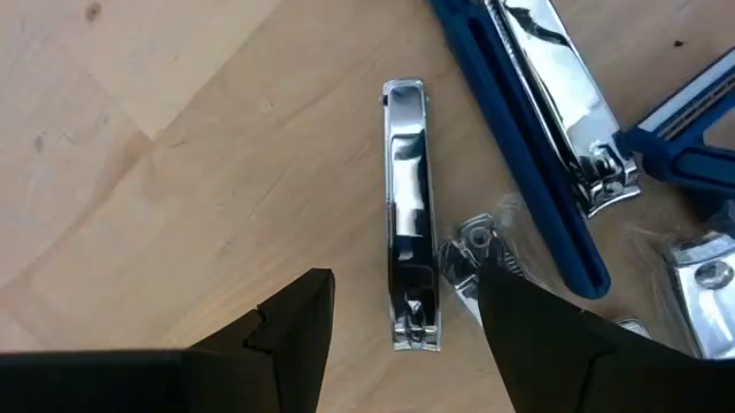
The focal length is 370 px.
required jaw opening for the chrome nail clipper (cm): 1.3
longest extent of the chrome nail clipper (cm): 8.0
